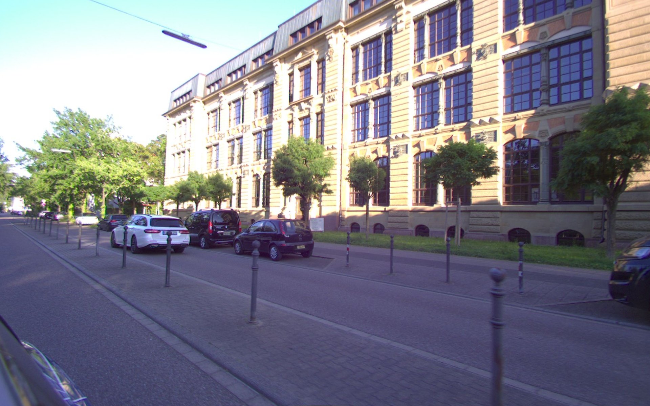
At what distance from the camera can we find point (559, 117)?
1683 cm

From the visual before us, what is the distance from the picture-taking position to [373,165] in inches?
686

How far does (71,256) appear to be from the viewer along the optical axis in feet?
33.6

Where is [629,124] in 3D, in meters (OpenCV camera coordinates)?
(9.01, -2.19, 9.81)

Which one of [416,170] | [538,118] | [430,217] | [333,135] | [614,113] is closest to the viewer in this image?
[614,113]

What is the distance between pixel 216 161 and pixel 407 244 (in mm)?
33353

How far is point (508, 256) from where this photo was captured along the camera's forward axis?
12079mm

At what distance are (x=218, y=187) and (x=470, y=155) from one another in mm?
21682

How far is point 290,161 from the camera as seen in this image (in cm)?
2035

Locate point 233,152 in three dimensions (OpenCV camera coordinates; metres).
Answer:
(-10.84, -5.97, 42.20)

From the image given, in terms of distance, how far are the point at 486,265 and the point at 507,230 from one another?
916 cm

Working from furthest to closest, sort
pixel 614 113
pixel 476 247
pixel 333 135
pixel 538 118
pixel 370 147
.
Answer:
pixel 333 135 > pixel 370 147 > pixel 538 118 > pixel 476 247 > pixel 614 113

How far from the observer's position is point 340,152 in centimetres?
2708

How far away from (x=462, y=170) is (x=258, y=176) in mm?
25359

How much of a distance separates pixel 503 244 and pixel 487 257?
327 cm

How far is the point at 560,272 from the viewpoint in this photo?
9.24 metres

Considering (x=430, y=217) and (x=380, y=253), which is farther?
(x=430, y=217)

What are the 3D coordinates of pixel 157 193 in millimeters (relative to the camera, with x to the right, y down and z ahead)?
(-19317, -945, 40243)

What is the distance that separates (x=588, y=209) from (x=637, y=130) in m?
7.29

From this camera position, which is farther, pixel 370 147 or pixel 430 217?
pixel 370 147

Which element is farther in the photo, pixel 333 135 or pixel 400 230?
pixel 333 135

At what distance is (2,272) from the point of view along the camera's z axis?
308 inches

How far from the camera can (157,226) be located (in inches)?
453
